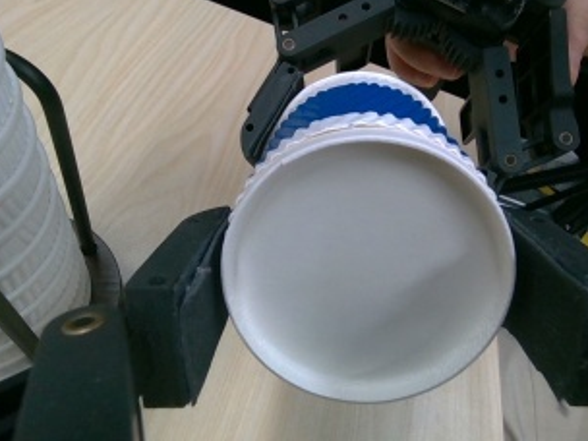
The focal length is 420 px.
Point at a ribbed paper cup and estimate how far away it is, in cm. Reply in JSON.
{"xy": [368, 258], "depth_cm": 8.5}
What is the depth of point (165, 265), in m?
0.07
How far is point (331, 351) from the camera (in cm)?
8.9
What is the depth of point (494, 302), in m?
0.09
